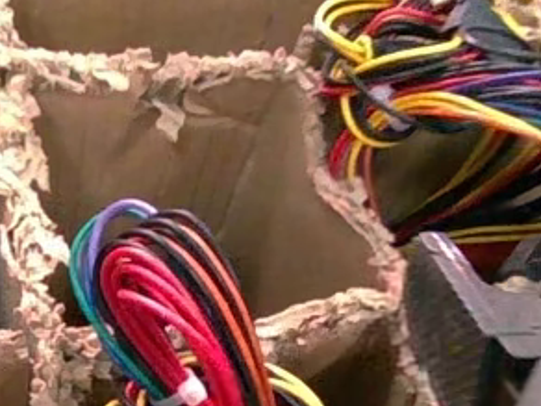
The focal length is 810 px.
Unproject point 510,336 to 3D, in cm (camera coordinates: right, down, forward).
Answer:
(3.5, 2.0, 12.5)

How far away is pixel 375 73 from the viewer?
22.0 cm

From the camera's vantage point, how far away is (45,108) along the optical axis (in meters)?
0.23

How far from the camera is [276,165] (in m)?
0.26

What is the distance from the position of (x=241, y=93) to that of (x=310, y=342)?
0.08 meters

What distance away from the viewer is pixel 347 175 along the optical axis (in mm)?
236

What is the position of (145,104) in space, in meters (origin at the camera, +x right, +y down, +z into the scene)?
(-0.038, -0.029, 0.240)

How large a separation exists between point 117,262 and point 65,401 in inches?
1.32

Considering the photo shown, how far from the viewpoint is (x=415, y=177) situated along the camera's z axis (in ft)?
0.93

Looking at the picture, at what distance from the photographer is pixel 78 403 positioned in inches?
6.90

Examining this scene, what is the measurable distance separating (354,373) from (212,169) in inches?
3.21

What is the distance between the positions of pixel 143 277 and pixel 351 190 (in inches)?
3.25

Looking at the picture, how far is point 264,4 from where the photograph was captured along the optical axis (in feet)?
1.08

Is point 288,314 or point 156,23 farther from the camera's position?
point 156,23

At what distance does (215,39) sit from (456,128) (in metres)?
0.14

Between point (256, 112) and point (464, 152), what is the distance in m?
0.07

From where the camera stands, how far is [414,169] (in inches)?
11.03

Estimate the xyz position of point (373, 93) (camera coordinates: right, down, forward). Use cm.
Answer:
(2.6, -2.9, 22.2)

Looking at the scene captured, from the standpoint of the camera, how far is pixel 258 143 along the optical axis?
26.0 cm
